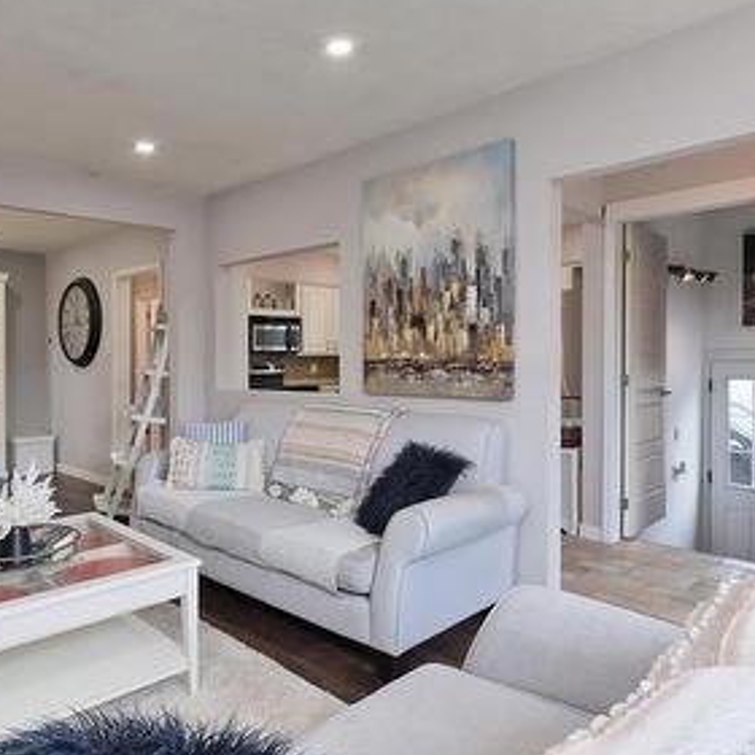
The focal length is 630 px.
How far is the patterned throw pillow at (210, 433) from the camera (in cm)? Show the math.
Endpoints: (180, 433), (248, 430)
True size ≈ 38.3 cm
Size in pixels = √((248 − 180)² + (433 − 430)²) = 68 px
Depth = focal length × true size / size in pixels = 630 × 38.3 / 68 = 354.8 cm
